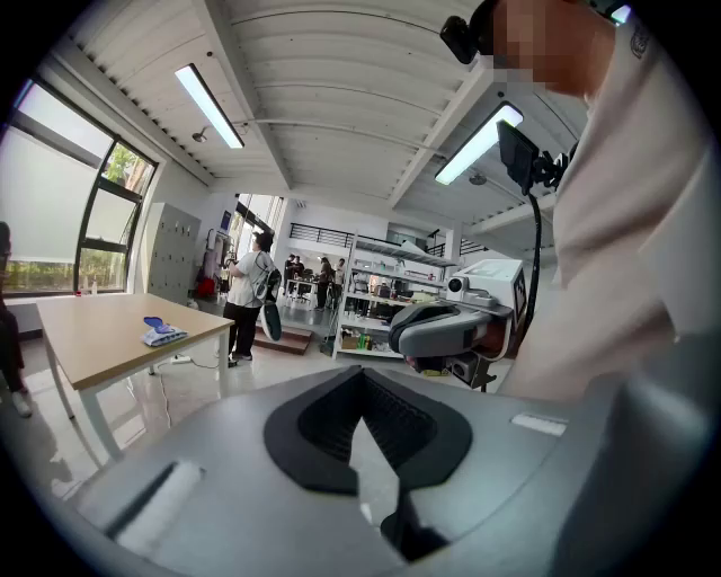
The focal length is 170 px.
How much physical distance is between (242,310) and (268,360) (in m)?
0.838

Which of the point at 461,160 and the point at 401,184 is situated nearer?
the point at 461,160

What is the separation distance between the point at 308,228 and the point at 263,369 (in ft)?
14.893

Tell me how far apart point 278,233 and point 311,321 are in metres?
3.395

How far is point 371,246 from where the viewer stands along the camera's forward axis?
9.423ft

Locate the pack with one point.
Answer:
(165, 333)

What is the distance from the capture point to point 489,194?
7.124ft

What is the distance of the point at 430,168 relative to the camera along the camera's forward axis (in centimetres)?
203.9

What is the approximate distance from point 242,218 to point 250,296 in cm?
442.1

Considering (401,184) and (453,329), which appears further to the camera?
(401,184)

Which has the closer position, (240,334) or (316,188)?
(240,334)

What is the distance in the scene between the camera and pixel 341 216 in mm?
5313

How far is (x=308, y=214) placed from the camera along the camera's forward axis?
5.206 m

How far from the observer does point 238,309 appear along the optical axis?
1.822 m

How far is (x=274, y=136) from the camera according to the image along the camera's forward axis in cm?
174.3

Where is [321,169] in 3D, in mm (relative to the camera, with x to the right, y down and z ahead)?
(-645, -1976, 2509)

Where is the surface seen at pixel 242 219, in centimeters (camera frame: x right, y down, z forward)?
(-380.5, -218.3, 467.9)

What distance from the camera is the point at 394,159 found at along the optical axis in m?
2.042
